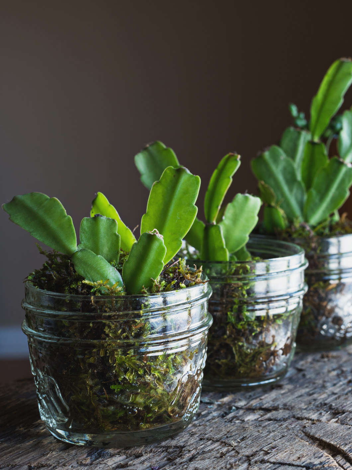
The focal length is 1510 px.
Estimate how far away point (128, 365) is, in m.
0.798
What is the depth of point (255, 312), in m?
0.861
